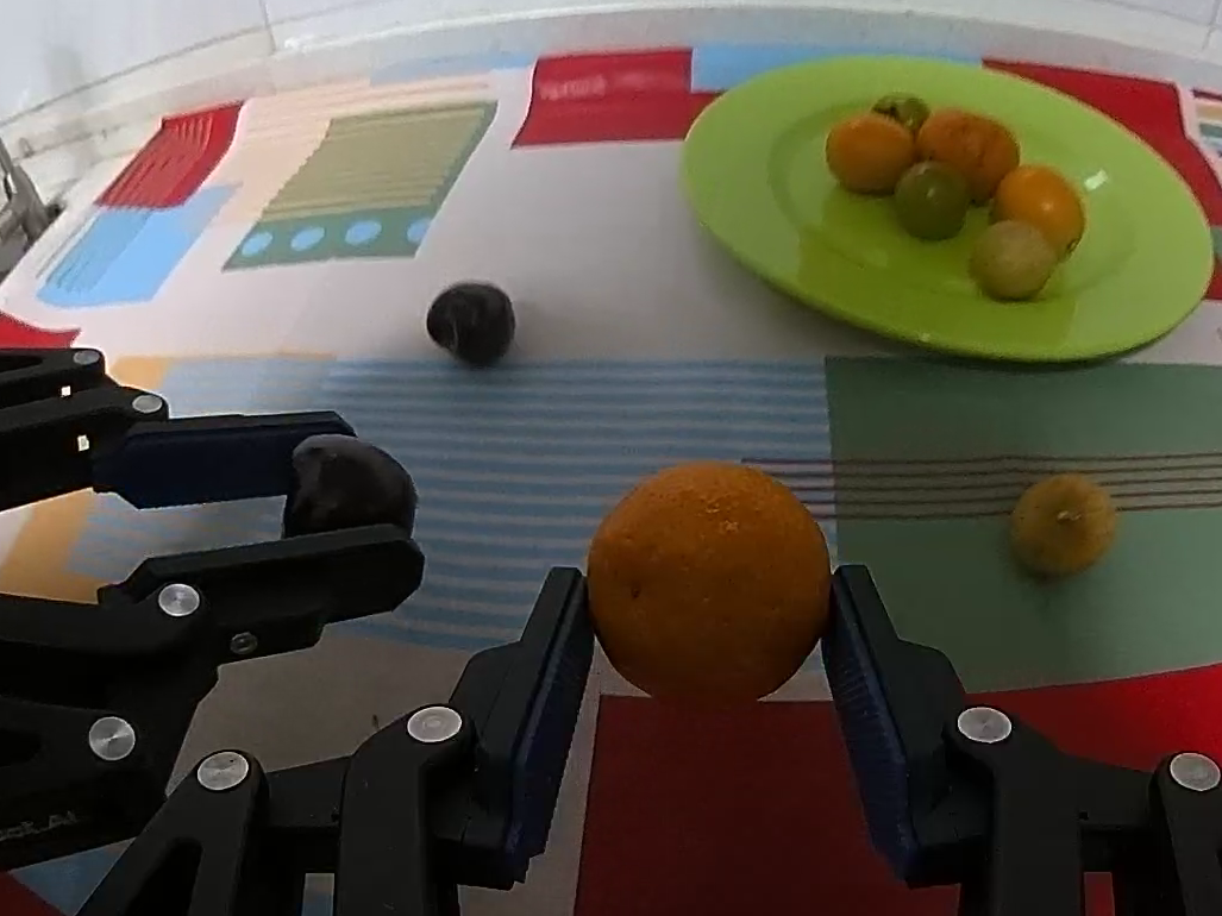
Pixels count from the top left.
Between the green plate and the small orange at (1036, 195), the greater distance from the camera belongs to the green plate.
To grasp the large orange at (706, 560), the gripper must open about 4 cm.
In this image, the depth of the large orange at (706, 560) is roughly 10 cm.
